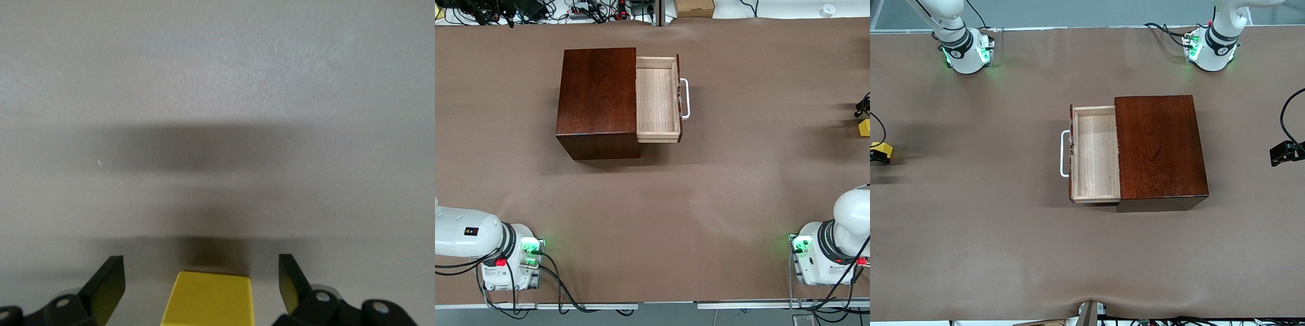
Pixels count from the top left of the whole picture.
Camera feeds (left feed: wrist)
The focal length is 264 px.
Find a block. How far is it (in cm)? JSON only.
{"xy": [208, 298], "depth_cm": 15.9}
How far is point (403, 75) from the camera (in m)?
0.150
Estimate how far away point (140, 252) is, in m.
0.182
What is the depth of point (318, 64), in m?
0.151
